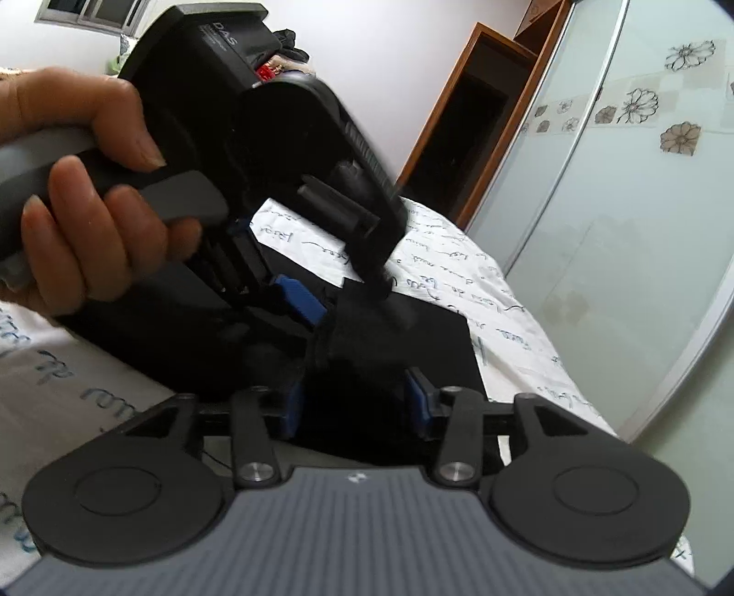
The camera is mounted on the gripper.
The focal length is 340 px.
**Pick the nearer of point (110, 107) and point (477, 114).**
point (110, 107)

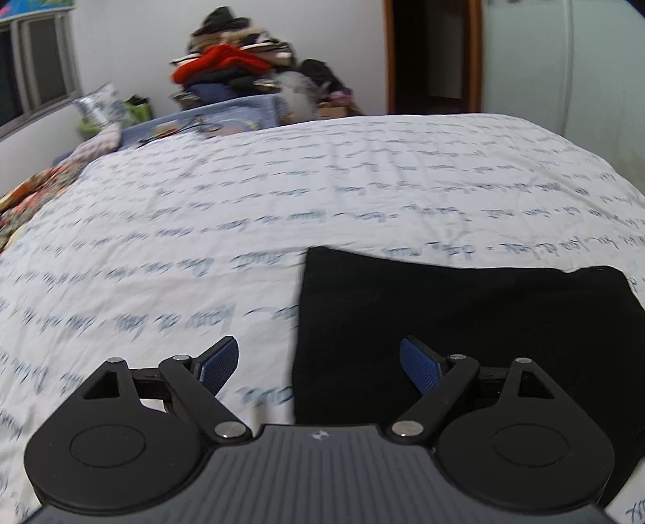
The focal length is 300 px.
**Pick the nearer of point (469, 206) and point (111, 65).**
point (469, 206)

